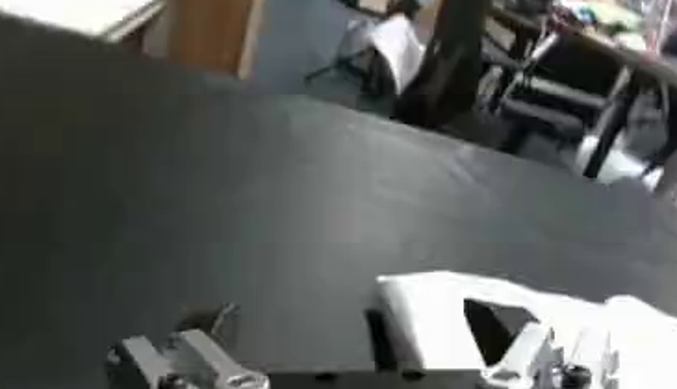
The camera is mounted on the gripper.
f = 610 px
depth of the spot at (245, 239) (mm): 321
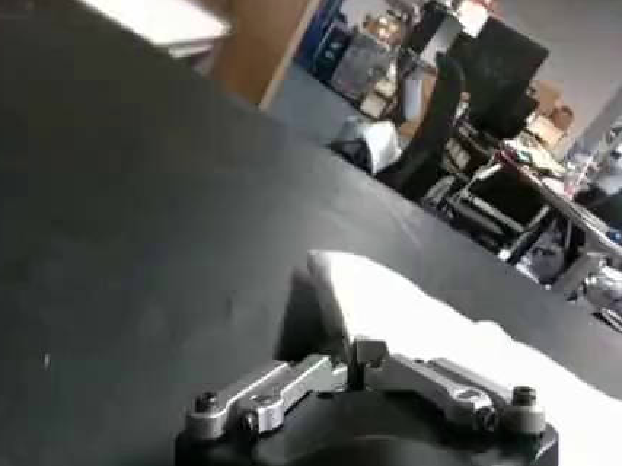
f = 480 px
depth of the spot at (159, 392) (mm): 181
